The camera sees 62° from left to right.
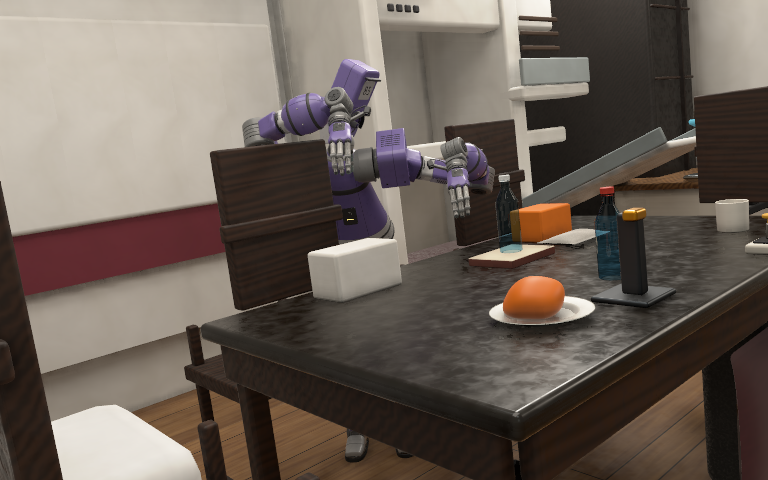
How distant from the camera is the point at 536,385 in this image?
0.97 meters

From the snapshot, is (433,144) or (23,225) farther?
(433,144)

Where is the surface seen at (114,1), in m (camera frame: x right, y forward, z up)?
(-1.280, 3.046, 1.133)

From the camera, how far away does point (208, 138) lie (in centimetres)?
328.0

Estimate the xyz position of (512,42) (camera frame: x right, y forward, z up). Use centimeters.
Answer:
(78.5, 391.8, 120.7)

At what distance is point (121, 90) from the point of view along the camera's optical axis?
2.99 metres

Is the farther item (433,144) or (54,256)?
(433,144)

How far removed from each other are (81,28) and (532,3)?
2661 mm

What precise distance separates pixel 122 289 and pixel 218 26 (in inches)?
55.70

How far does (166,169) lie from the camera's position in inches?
123.69

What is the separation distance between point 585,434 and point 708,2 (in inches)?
171.65

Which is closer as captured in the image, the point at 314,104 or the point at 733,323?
the point at 733,323

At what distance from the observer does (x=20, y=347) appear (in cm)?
75.3

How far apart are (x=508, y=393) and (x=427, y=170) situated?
137.4cm

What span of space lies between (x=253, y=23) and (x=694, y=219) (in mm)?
2486

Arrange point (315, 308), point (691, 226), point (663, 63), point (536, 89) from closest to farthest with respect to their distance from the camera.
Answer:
point (315, 308), point (691, 226), point (536, 89), point (663, 63)

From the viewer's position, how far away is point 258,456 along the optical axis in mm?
1629

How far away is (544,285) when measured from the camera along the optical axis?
1.26 metres

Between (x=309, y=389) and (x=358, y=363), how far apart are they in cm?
19.3

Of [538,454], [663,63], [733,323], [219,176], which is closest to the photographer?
[538,454]

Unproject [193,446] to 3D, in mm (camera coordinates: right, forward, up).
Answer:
(-818, 2752, -886)

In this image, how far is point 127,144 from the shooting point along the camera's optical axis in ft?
9.89

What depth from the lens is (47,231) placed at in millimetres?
2830
